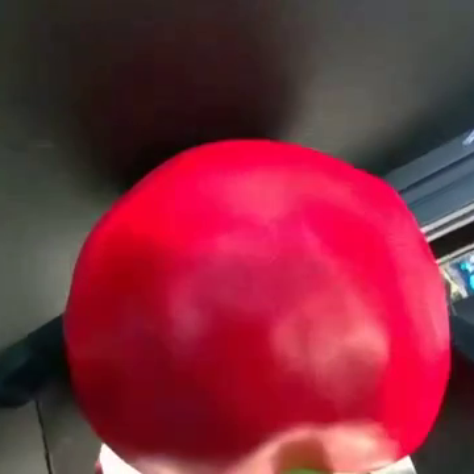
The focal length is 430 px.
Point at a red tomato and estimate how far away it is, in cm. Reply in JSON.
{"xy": [257, 316], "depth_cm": 6.2}
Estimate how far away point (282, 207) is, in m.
0.06
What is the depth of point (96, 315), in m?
0.07
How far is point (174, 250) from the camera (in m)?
0.06
